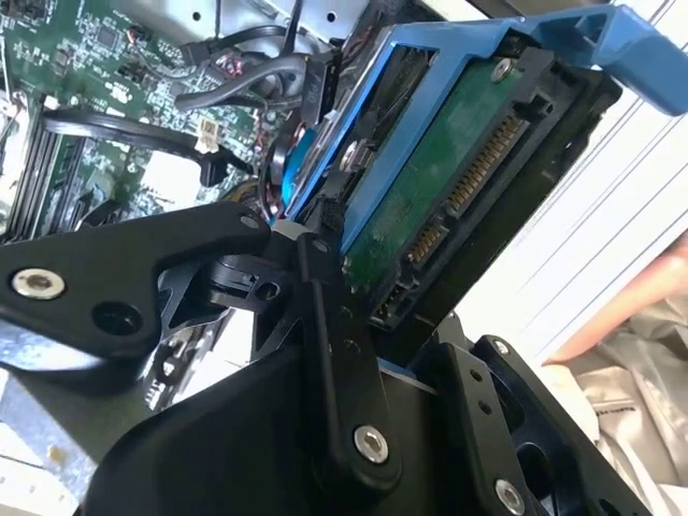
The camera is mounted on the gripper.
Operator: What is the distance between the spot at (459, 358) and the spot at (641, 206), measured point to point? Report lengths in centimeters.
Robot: 41.3 centimeters
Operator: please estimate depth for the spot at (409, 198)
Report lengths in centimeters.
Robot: 11.2 centimeters
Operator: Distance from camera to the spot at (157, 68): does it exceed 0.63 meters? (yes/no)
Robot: no
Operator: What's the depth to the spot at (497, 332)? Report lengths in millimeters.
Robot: 475 millimeters
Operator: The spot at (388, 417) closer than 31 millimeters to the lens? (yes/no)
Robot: no
